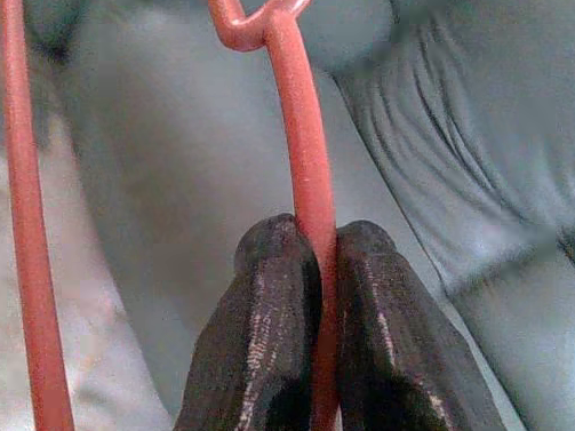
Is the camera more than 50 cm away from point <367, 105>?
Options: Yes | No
Yes
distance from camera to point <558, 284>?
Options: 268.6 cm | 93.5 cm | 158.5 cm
93.5 cm
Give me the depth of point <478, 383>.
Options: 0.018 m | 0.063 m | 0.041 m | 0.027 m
0.063 m
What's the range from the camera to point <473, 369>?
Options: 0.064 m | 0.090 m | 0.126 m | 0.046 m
0.064 m
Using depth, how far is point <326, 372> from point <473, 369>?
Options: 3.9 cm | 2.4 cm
2.4 cm
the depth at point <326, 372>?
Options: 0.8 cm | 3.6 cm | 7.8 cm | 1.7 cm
7.8 cm
